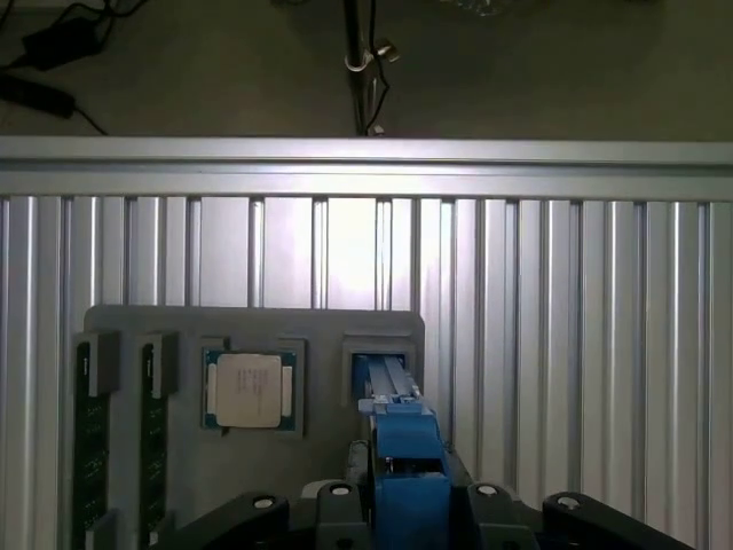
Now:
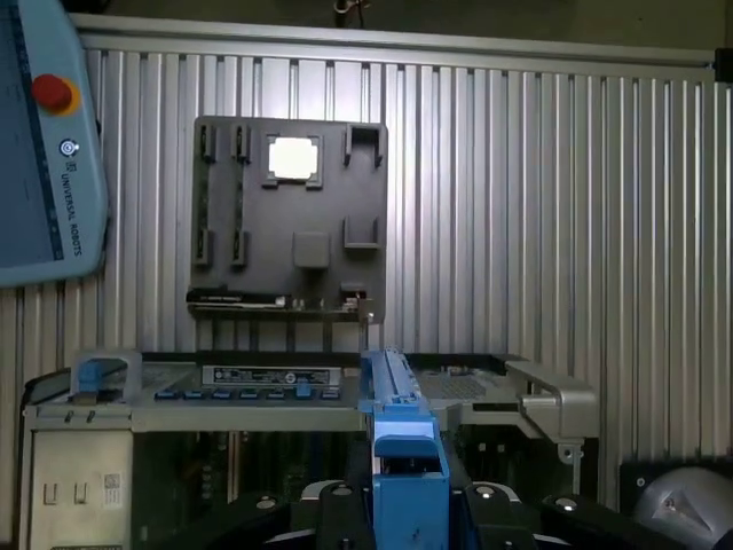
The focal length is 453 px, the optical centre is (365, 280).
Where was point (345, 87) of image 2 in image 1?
[347, 241]
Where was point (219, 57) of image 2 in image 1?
[129, 199]
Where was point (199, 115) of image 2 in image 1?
[96, 302]
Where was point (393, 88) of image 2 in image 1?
[433, 240]
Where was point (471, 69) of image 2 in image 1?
[574, 196]
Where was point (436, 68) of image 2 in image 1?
[511, 197]
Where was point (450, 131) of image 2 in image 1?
[537, 312]
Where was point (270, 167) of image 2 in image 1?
[211, 408]
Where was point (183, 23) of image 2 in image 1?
[68, 142]
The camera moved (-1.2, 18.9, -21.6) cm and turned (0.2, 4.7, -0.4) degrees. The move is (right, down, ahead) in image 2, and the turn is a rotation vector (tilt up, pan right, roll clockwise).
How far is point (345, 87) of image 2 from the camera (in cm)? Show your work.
In image 1: (347, 241)
Lens distortion: small
With the camera's turn undone = (347, 241) rotated by (-0.2, -4.7, 0.4) degrees = (310, 242)
Parallax in y = 242 - 87 = 155 px
Pixels from centre = 242 - 280 = -38 px
Depth = (focal length × move down - pixels from centre × move ahead) / parallax = (453 × 18.9 - (-38) × (-21.6)) / 155 = (8561.7 - 820.8) / 155 = 7740.9 / 155 = 49.9 cm
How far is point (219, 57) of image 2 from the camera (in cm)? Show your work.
In image 1: (129, 199)
Lens distortion: small
With the camera's turn undone = (129, 199) rotated by (-0.2, -4.7, 0.4) degrees = (80, 195)
Parallax in x = 80 - 219 = -139 px
Pixels from centre = 80 - 365 = -285 px
Depth = (focal length × move right - pixels from centre × move ahead) / parallax = (453 × (-1.2) - (-285) × (-21.6)) / (-139) = (-543.6 - 6156) / (-139) = -6699.6 / (-139) = 48.2 cm
